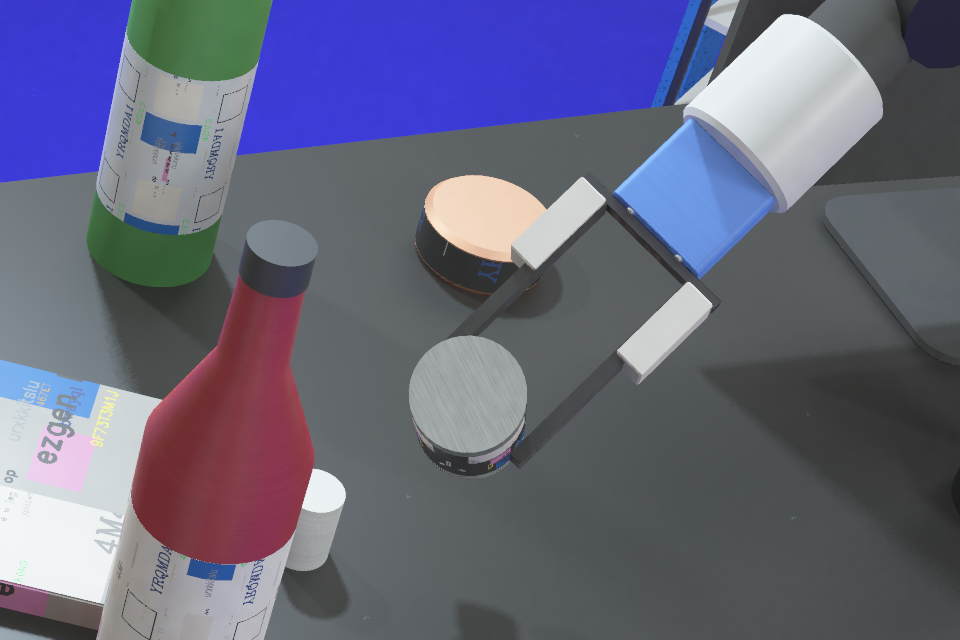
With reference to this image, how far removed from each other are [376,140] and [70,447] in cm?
40.0

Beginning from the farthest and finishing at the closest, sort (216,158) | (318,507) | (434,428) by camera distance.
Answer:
(216,158) → (318,507) → (434,428)

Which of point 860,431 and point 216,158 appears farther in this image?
point 860,431

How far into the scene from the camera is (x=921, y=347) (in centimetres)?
156.7

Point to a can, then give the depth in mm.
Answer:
(474, 230), 1484 mm

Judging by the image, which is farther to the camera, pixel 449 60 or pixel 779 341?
pixel 449 60

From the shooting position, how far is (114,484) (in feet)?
4.134

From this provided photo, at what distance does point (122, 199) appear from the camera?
1.387 m

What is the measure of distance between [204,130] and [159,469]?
0.363 meters

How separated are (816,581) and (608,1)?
7.830 ft

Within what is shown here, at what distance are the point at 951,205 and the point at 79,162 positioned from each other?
1.578 m

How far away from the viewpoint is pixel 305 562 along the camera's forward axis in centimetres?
126.9

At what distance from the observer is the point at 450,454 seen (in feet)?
3.735

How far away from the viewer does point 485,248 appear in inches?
57.98

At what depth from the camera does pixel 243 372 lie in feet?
3.316

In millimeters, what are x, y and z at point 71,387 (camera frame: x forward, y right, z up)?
(1308, -222, -37)

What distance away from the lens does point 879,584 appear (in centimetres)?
138.2

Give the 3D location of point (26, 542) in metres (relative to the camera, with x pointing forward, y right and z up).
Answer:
(1.213, -0.229, -0.112)
